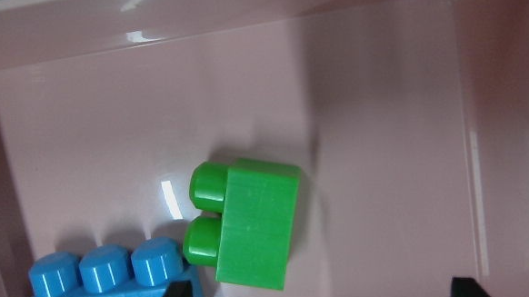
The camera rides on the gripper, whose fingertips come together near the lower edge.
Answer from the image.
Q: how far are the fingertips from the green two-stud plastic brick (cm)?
6.9
